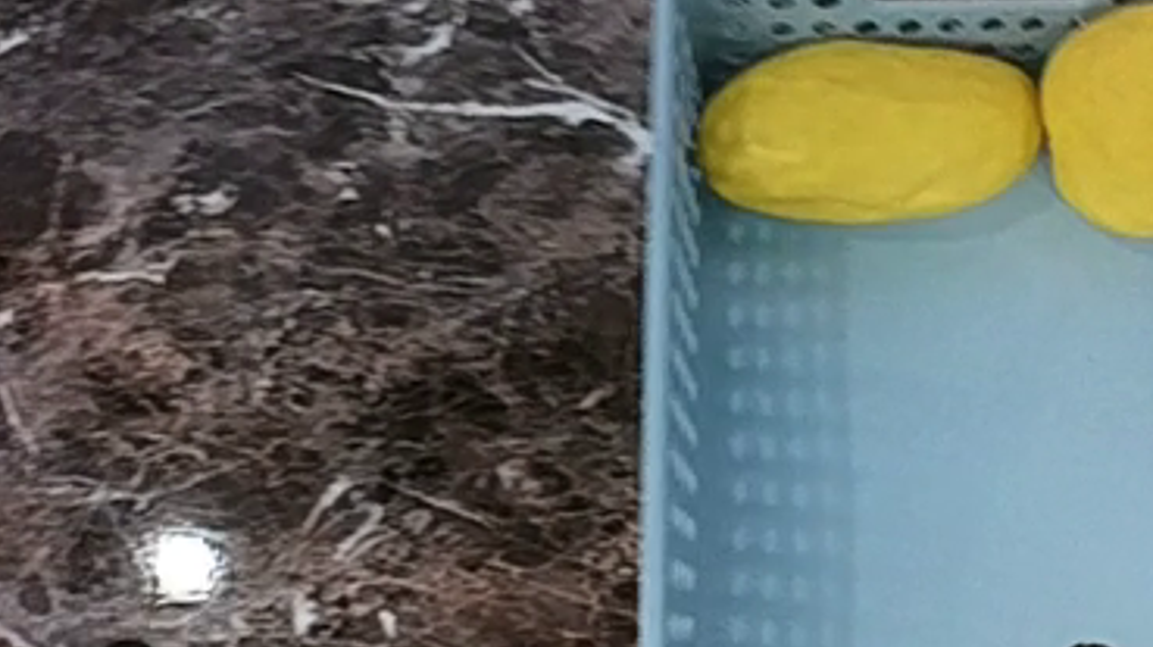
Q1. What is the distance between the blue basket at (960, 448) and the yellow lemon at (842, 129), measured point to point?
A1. Approximately 112 millimetres.

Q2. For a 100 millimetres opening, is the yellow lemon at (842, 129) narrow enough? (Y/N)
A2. Y.

